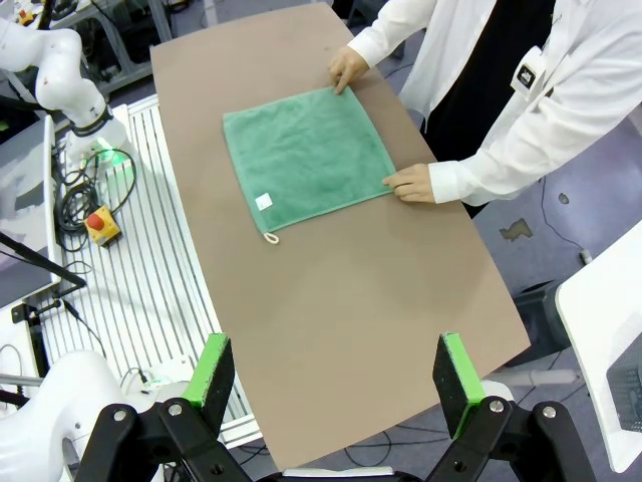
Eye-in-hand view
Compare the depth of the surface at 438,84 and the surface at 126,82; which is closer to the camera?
surface at 438,84
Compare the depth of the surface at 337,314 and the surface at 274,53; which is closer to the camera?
surface at 337,314
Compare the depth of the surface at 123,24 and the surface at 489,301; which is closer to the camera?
surface at 489,301
